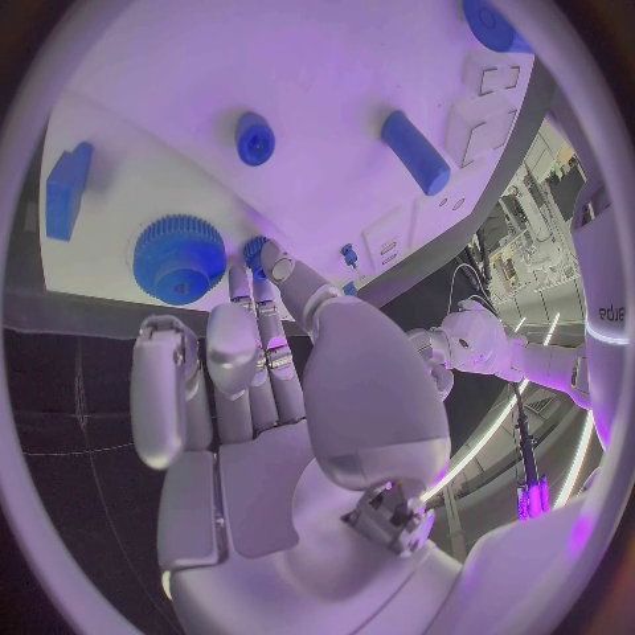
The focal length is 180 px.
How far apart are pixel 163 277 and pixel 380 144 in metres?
0.15

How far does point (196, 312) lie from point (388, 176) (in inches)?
8.18

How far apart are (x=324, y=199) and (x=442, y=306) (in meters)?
0.77

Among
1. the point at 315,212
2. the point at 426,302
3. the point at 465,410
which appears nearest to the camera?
the point at 315,212

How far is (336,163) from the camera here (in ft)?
0.30

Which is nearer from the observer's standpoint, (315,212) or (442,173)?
(442,173)

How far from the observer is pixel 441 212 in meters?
0.19

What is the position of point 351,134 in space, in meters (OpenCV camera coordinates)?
(0.022, -0.080, 0.077)

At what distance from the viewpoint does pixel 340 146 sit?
8.3 cm

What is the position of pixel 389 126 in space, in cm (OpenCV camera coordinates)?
(4.3, -8.4, 7.1)

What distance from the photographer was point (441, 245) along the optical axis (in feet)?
1.11

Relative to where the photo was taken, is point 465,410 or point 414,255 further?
point 465,410

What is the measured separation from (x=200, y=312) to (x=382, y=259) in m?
0.25

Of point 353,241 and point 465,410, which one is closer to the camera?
point 353,241

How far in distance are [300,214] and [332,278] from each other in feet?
0.45

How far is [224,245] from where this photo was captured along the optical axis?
0.378ft

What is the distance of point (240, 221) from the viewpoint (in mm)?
106

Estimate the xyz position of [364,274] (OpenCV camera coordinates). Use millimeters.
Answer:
(91, -58, 292)

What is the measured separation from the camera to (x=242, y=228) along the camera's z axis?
0.365 ft

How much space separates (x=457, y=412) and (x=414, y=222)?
1320 millimetres

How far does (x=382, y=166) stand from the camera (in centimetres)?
10.6

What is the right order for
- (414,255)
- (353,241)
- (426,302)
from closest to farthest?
1. (353,241)
2. (414,255)
3. (426,302)

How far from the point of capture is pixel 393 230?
192 mm
